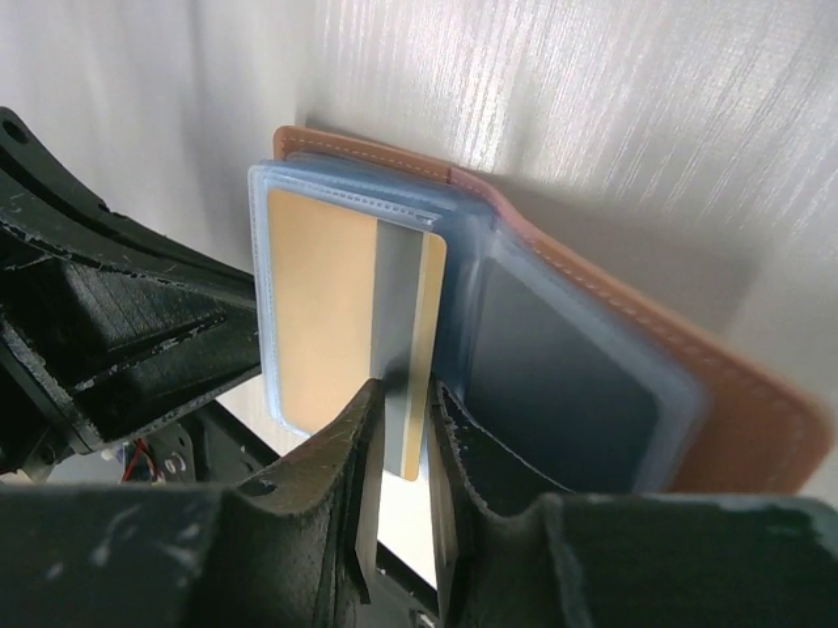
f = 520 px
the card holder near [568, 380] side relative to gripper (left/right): right
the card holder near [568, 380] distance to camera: 4.9 inches
